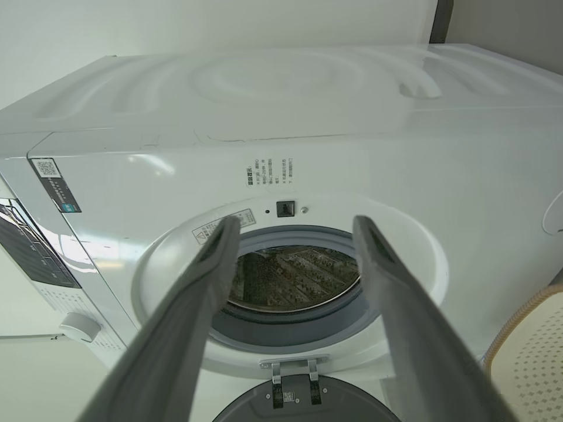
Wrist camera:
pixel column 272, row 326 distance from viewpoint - 0.61 m
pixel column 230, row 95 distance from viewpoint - 0.39 m
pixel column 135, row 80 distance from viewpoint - 0.47 m
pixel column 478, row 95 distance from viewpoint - 0.36 m
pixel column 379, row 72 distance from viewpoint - 0.47 m
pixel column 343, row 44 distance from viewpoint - 0.77 m
